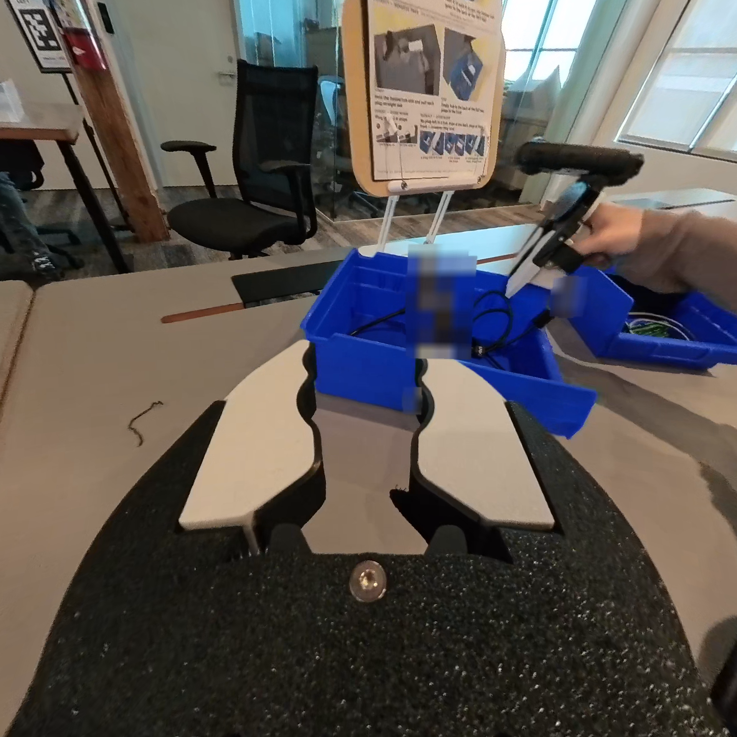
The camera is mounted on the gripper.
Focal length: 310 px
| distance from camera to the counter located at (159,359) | 39.2 cm |
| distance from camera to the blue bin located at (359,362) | 31.8 cm |
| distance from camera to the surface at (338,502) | 28.2 cm |
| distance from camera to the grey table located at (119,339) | 41.1 cm |
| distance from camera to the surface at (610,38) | 302.6 cm |
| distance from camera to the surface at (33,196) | 259.0 cm |
